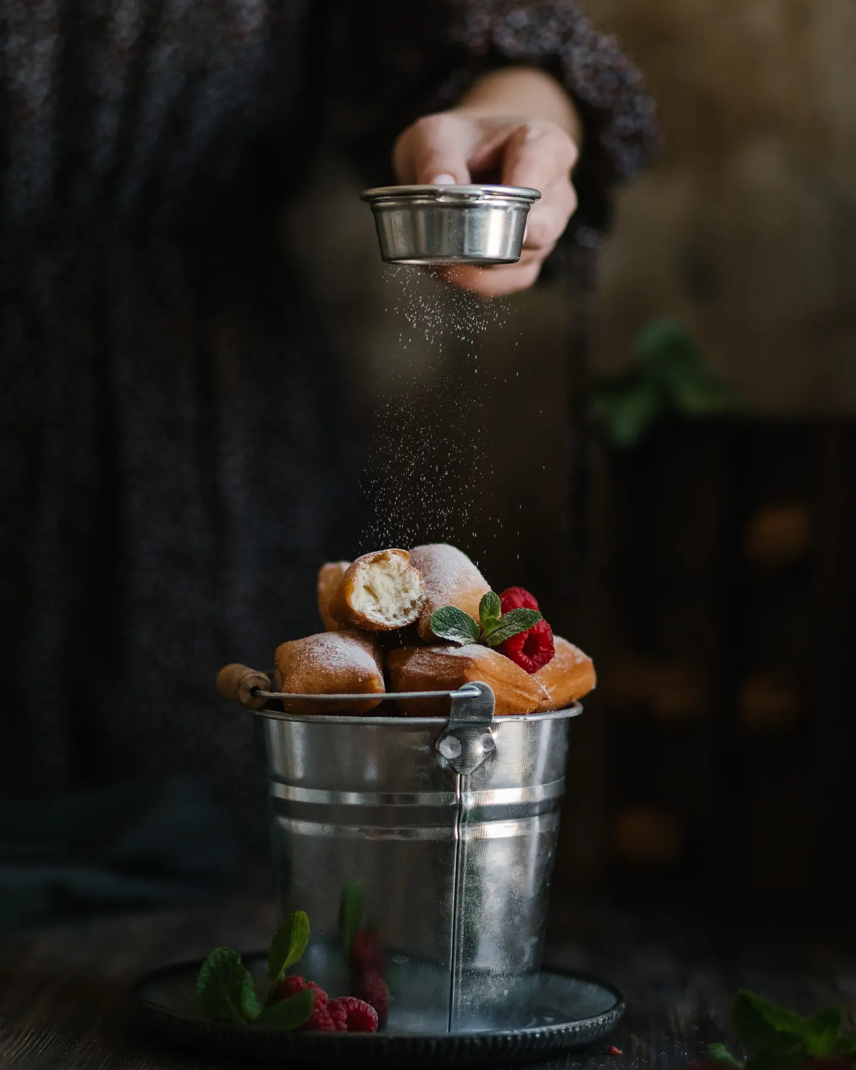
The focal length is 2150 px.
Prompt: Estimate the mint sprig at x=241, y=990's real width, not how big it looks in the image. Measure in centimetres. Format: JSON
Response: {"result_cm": 5}

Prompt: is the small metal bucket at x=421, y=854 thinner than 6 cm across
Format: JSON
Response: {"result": false}

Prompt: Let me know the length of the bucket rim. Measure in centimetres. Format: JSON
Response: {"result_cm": 13}

